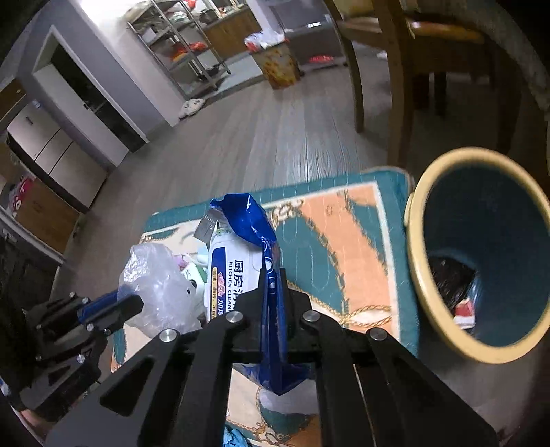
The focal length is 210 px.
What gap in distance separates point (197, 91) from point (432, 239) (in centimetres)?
228.1

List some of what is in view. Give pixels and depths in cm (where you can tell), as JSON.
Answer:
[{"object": "yellow-rimmed teal trash bin", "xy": [481, 248]}, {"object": "patterned mat", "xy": [343, 234], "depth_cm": 24.1}]

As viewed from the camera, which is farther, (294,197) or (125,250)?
(125,250)

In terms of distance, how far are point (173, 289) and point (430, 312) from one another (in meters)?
0.224

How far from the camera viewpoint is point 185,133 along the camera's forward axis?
136.5cm

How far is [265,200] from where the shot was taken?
1.054ft

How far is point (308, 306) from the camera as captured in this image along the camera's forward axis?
0.089 m

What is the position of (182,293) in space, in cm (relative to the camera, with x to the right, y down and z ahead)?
(-7.8, 5.9, 16.4)

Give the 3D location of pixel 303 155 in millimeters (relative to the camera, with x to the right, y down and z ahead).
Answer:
(104, -242, 702)

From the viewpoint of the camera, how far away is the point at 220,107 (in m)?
1.341

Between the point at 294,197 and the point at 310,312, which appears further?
the point at 294,197

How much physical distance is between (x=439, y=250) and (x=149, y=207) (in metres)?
1.212

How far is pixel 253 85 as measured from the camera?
1.366m

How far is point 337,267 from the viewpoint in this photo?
226mm

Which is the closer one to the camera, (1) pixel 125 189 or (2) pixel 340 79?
(2) pixel 340 79

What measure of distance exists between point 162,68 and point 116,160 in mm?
1302

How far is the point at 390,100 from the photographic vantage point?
0.680 metres

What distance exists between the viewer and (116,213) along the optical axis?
1.238 m
